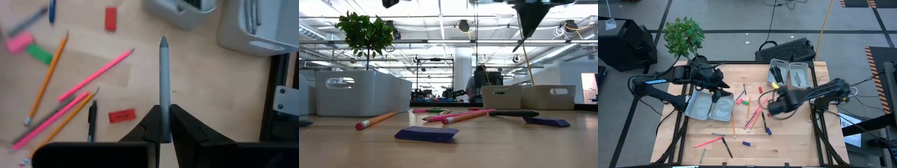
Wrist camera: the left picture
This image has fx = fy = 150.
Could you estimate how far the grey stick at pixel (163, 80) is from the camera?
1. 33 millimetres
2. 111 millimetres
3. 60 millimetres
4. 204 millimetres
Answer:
2
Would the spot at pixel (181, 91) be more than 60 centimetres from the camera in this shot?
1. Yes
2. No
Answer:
2
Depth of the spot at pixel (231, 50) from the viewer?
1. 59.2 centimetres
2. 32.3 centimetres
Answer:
2
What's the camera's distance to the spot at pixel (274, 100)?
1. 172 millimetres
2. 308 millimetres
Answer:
2
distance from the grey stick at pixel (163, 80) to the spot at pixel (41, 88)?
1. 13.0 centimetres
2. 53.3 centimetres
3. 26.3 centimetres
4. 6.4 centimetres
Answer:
3
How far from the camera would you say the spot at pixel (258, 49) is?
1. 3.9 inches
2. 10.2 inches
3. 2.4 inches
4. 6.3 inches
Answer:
2
